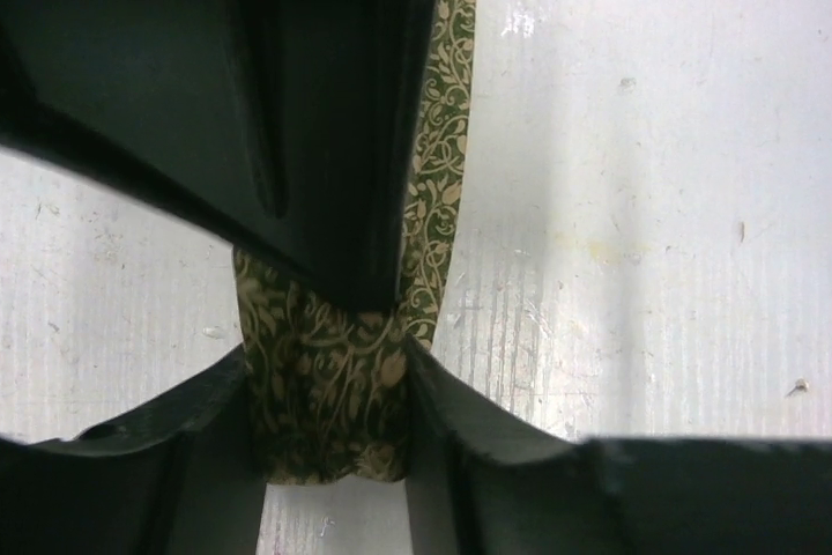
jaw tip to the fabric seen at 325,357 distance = 0.04 m
